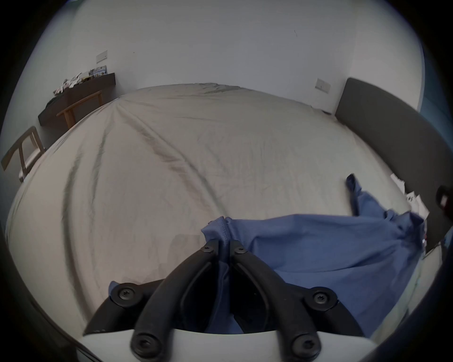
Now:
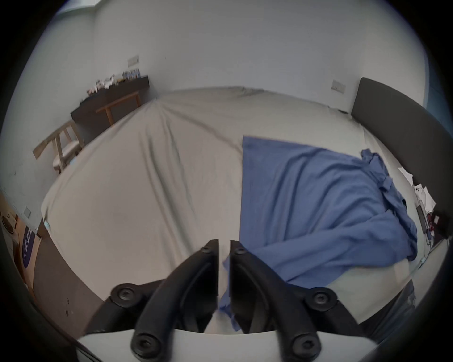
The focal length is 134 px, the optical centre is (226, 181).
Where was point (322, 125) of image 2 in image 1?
[310, 127]
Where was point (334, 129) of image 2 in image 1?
[324, 133]
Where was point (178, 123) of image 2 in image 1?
[118, 129]
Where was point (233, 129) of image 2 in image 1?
[185, 135]
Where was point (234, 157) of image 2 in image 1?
[170, 193]
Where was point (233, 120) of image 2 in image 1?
[190, 122]
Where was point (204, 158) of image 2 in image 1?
[124, 195]
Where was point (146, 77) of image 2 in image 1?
[113, 74]
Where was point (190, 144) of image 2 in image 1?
[114, 166]
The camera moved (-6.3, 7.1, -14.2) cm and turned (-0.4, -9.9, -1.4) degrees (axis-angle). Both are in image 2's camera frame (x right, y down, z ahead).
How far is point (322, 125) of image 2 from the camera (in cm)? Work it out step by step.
Match in image 1: (310, 127)
Lens distortion: too large to triangulate
Depth by eye: about 53.9 cm
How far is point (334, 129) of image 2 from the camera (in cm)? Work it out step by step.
Match in image 1: (324, 133)
Lens distortion: too large to triangulate
Depth by eye: about 51.5 cm
